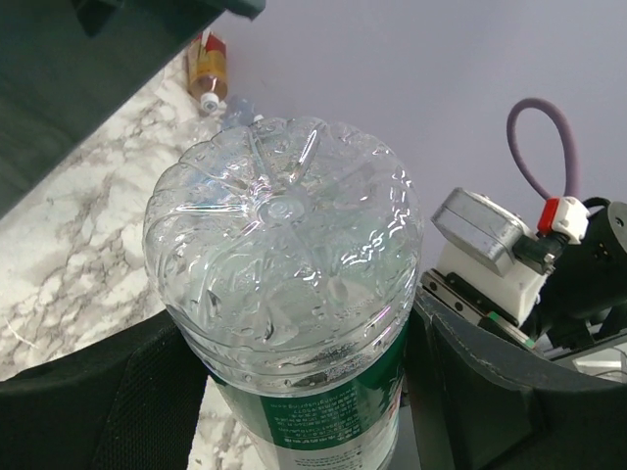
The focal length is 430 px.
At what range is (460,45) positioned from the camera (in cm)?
72.6

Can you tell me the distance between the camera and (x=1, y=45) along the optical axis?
8.31 inches

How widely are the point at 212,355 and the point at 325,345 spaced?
2.4 cm

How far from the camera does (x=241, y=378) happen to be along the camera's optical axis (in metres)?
0.089

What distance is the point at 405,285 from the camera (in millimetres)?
88

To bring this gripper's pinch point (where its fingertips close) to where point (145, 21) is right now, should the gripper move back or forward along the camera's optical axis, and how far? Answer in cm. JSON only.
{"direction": "forward", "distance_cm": 8.6}

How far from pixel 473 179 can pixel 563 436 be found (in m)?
0.804

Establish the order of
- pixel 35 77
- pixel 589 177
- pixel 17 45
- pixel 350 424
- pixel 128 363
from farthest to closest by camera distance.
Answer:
1. pixel 589 177
2. pixel 35 77
3. pixel 17 45
4. pixel 350 424
5. pixel 128 363

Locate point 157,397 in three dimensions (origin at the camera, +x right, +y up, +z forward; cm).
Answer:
(-3.4, -3.5, 9.3)

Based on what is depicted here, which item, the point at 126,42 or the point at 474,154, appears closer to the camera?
the point at 126,42

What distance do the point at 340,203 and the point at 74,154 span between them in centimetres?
54.0

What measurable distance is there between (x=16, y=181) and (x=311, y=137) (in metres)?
0.335

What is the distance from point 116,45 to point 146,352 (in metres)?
0.220

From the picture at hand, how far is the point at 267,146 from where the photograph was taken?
100mm

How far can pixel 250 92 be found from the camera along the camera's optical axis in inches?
34.97

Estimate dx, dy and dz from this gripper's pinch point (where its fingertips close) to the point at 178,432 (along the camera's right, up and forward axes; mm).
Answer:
(-32, -29, -43)

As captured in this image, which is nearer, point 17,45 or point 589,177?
point 17,45

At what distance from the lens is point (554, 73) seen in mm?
690

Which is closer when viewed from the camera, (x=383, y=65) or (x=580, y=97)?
(x=580, y=97)

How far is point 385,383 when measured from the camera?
0.347ft

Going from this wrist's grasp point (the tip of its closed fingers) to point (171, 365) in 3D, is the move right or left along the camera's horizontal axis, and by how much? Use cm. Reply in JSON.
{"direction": "left", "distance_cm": 3.2}

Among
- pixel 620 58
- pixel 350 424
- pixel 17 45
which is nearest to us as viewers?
pixel 350 424

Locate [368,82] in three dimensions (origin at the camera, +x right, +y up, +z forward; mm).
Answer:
(105, 288, 802)

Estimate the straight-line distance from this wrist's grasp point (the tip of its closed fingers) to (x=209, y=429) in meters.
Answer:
0.410

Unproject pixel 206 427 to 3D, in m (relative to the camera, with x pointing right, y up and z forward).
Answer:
(-0.122, -0.220, 0.484)

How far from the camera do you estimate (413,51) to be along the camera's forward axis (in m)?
0.756
